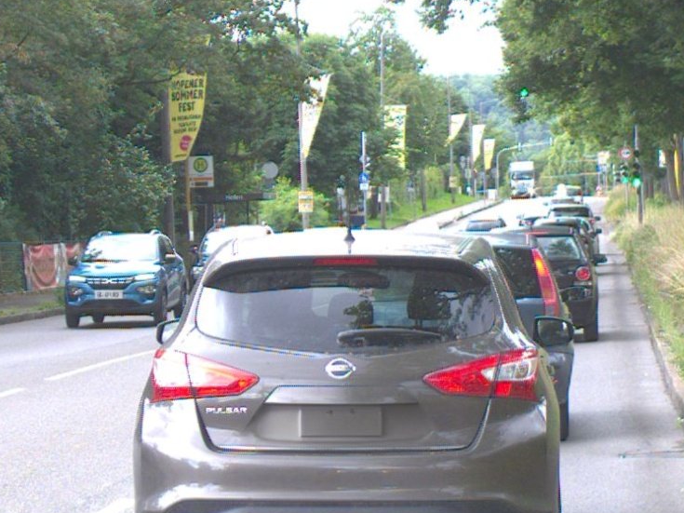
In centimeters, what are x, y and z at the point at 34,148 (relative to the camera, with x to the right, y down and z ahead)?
(-652, -228, 6750)

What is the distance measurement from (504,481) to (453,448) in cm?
27

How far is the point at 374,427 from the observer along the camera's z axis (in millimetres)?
12454

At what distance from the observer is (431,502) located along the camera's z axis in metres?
12.4

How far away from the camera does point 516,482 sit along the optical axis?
1240cm

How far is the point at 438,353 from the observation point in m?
12.6

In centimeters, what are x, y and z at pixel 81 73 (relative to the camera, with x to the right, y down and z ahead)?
(-523, -366, 6394)

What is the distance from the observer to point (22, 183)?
71346 millimetres

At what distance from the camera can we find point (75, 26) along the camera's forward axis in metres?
62.1

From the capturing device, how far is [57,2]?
6178cm

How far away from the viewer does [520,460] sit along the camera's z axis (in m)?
12.4

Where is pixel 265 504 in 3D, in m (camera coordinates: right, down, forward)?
(-0.30, 0.96, 12.39)

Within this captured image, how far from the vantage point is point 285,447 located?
12.5 meters
